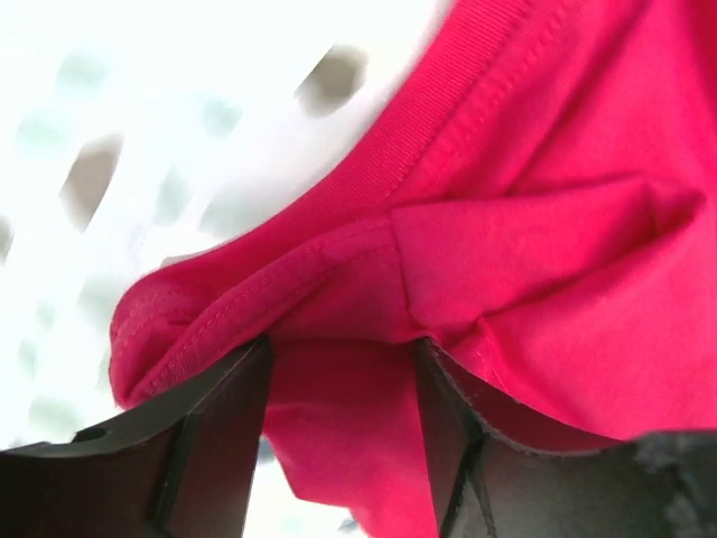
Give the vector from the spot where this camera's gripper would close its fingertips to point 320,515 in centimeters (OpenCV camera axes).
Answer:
(-1.0, 7.6, 3.1)

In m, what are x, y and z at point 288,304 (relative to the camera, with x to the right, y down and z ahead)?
(-0.023, 0.010, 0.132)

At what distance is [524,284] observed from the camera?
0.14 metres

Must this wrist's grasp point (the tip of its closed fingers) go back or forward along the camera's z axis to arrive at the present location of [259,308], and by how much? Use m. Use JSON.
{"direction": "back", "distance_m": 0.019}

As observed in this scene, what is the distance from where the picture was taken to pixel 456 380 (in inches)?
4.00

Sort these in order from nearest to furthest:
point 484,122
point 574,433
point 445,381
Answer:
point 574,433, point 445,381, point 484,122

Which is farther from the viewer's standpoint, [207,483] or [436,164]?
[436,164]

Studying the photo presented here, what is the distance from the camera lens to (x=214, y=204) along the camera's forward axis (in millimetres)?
135

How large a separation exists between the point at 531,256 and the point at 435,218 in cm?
3.4

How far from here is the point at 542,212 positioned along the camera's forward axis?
0.13 meters

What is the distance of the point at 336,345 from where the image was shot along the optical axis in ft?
0.48

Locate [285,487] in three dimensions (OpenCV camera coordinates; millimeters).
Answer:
(-32, 85, 173)

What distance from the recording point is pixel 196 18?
0.389 ft

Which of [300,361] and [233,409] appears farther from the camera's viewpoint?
[300,361]

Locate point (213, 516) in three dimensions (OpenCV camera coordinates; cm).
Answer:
(-3.2, 5.1, 9.0)

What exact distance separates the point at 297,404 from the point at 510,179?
100mm

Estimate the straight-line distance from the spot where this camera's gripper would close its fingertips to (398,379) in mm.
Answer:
23

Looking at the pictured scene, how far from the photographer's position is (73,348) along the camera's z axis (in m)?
0.15

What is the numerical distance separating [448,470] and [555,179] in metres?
0.09

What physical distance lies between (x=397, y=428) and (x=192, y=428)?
89mm

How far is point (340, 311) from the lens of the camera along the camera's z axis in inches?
5.41

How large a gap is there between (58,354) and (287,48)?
12.7cm

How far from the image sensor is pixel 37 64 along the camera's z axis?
0.12 m

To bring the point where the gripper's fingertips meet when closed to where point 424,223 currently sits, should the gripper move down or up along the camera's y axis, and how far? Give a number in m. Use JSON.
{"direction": "up", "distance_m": 0.039}

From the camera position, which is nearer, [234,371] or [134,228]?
[234,371]

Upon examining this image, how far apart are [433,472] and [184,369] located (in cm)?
7.7

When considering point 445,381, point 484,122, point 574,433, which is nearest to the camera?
point 574,433
